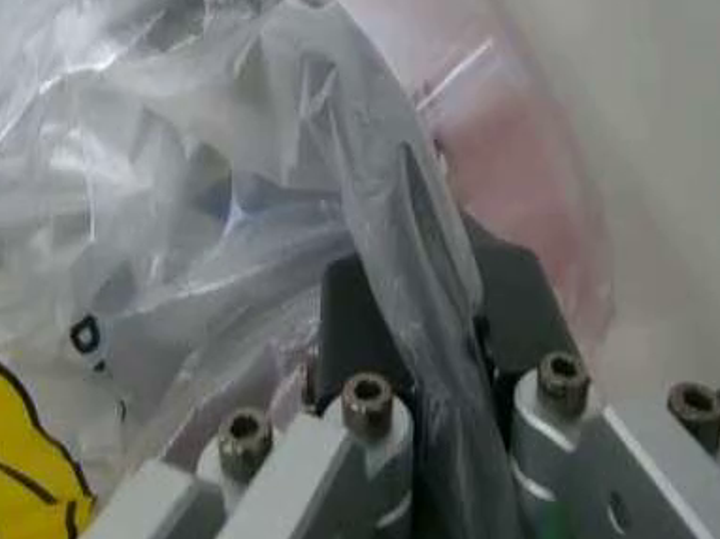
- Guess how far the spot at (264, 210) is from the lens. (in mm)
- roughly 139 mm
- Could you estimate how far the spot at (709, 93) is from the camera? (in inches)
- roughly 14.2 in
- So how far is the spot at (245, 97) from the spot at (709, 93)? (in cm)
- roughly 32.9 cm
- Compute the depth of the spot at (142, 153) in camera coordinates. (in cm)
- roughly 14.7 cm
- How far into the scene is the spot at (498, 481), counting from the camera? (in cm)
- roughly 9.7 cm
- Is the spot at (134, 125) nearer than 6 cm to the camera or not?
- nope
